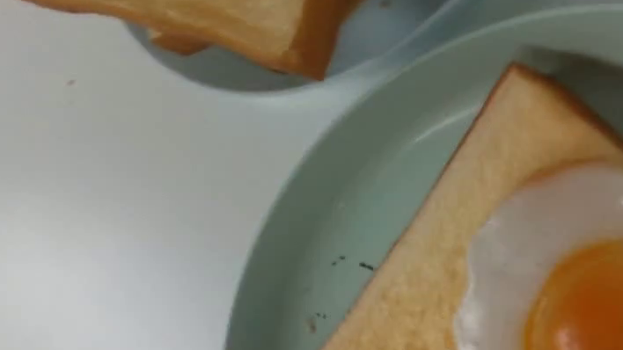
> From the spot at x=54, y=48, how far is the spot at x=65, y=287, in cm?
Roughly 9.4 centimeters.
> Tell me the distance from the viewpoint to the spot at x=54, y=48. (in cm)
Roughly 32.3 centimeters.
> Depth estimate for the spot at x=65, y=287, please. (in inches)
Roughly 11.9 inches.
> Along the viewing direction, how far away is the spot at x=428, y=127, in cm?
Roughly 21.0 centimeters.
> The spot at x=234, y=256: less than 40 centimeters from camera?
Yep.
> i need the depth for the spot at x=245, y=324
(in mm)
Roughly 223 millimeters.
